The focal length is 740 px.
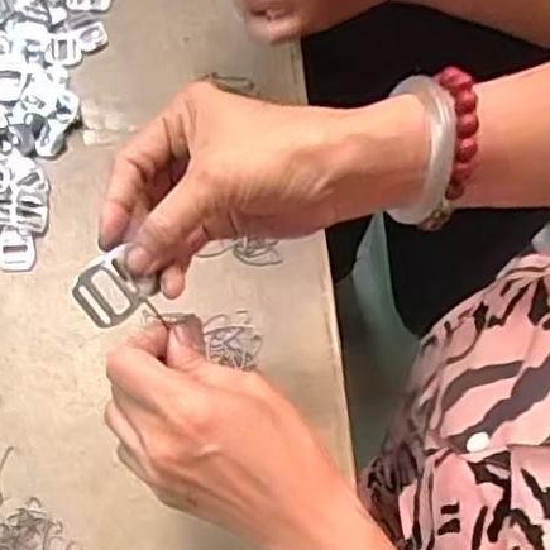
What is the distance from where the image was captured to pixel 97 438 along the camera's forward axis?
0.533m

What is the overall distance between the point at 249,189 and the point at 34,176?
33.3 cm

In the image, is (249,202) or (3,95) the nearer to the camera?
(249,202)

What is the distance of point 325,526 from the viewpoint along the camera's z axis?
0.304 metres

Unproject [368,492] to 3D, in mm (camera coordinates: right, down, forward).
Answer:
(144, 340, 1136)

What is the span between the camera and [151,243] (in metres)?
0.336

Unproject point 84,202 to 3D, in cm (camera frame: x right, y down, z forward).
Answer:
(-15.8, -5.7, 60.9)

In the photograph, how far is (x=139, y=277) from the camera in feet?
1.129

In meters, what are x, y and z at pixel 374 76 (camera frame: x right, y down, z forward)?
(0.069, -0.141, 0.610)

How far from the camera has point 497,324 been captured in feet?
1.561

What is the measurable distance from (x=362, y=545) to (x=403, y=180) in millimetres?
165

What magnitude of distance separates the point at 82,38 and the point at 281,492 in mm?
491

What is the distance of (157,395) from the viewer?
1.010ft

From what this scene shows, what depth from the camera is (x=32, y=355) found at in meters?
0.550

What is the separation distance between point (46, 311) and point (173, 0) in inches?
12.06

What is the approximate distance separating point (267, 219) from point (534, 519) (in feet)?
0.582

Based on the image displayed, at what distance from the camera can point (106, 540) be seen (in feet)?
1.648

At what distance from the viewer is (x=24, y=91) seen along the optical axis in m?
0.630

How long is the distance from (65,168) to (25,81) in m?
0.081
